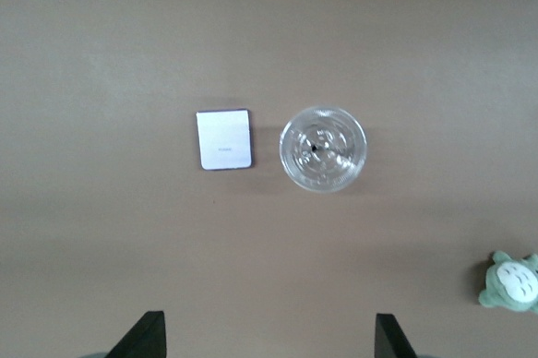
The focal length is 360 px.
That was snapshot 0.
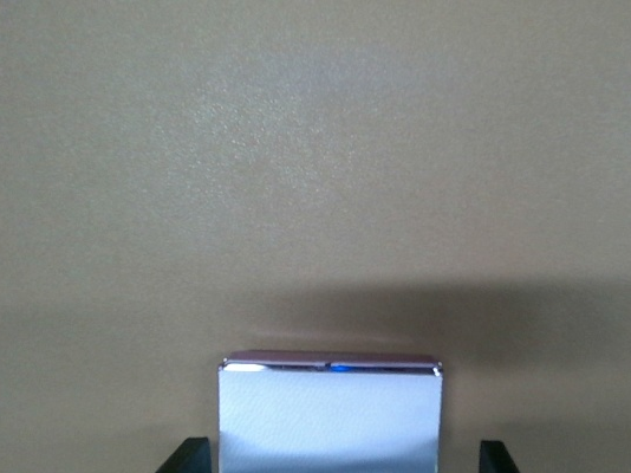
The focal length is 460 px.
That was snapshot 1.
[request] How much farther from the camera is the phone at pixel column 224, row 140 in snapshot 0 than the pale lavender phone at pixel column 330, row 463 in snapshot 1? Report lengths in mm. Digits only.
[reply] 382
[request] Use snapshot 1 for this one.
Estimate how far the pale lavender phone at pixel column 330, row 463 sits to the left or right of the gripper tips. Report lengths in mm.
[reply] left 6
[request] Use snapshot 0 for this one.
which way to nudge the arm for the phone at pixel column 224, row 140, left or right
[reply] left
